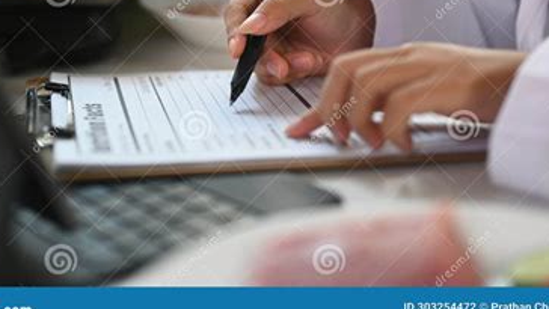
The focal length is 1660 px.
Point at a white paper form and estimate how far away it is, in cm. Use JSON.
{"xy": [193, 122], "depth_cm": 115.0}
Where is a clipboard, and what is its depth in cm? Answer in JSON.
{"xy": [175, 162], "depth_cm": 110.4}
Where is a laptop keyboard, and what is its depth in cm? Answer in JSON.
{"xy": [122, 228], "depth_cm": 107.1}
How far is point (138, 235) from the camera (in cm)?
106.9
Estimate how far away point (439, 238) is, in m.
1.088
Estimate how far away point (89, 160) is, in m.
1.099
